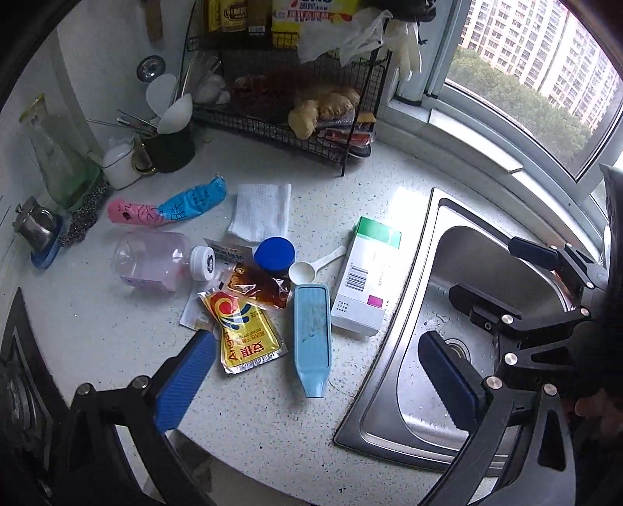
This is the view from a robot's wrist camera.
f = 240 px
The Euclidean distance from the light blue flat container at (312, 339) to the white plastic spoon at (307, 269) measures 0.084 m.
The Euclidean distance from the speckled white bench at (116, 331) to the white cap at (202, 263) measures 0.164 m.
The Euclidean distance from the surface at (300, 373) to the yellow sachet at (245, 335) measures 0.071 m.
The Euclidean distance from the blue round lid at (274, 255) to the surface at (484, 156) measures 0.402 m.
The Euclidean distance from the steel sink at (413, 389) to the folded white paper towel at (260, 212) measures 0.288 m.
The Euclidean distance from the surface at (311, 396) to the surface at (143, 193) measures 0.397 m.
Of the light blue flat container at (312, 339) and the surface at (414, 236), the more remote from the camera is the surface at (414, 236).
